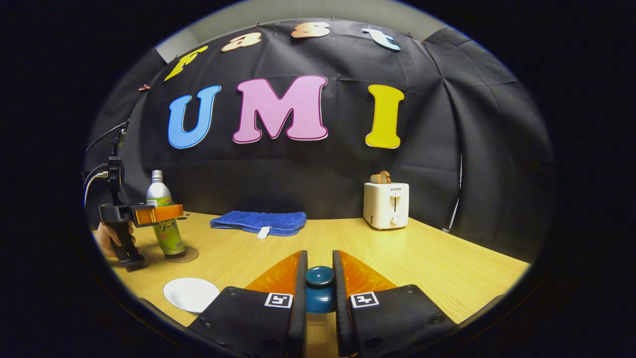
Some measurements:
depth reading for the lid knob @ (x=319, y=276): 96 millimetres
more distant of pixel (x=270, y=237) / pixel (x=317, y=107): Pixel (x=317, y=107)
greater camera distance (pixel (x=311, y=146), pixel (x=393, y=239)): Pixel (x=311, y=146)
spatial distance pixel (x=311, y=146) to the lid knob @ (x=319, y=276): 550 millimetres
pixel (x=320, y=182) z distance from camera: 636 millimetres
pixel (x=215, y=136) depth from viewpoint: 532 millimetres
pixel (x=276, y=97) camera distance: 517 millimetres
